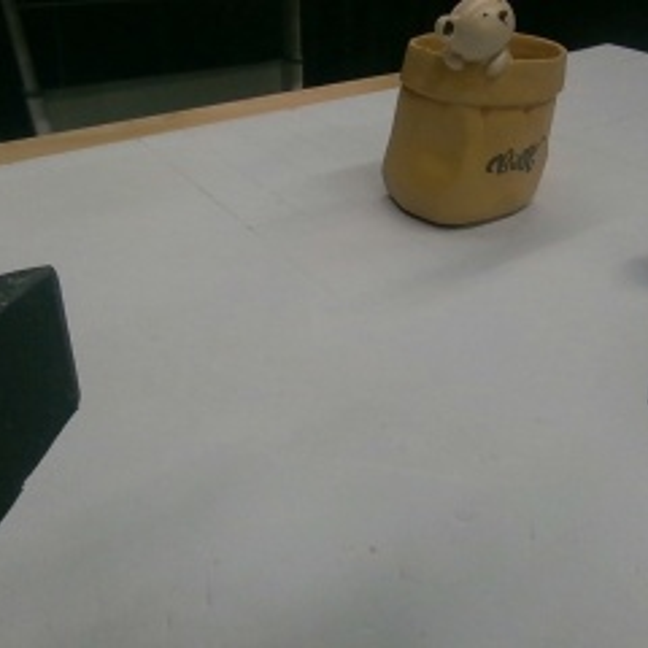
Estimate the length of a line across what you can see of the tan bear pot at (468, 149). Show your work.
Real span ≈ 7.1 cm
Edges: (453, 224), (484, 68)
Apparent span = √((484 - 453)² + (224 - 68)²) = 159 px
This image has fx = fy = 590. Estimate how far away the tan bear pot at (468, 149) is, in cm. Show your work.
Depth = focal length × real span / apparent span = 590 × 7.1 / 159 = 26.3 cm
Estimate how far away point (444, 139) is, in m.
0.269
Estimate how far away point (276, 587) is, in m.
0.142
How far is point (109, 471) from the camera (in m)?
0.168
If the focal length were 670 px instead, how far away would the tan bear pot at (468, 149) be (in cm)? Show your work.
Depth = focal length × real span / apparent span = 670 × 7.1 / 159 = 29.9 cm
